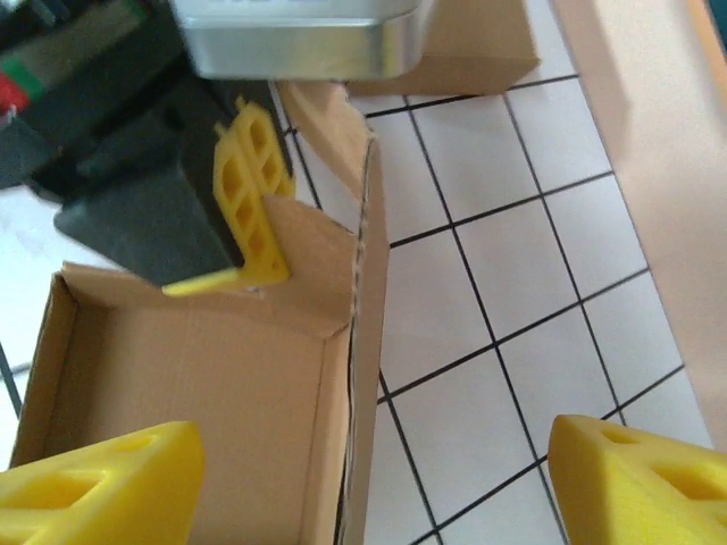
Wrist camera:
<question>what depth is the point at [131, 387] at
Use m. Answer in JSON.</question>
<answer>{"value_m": 0.257}</answer>
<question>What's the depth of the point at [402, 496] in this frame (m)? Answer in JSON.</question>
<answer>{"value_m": 0.308}</answer>
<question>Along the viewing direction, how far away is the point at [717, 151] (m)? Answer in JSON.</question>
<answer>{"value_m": 0.353}</answer>
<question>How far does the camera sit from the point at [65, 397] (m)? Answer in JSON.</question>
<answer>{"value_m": 0.245}</answer>
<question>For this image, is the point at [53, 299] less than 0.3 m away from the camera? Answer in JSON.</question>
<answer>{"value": true}</answer>
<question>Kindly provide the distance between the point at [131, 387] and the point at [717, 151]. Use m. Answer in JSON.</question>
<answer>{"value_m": 0.456}</answer>
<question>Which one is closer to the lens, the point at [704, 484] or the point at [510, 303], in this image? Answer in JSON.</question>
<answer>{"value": "point at [704, 484]"}</answer>
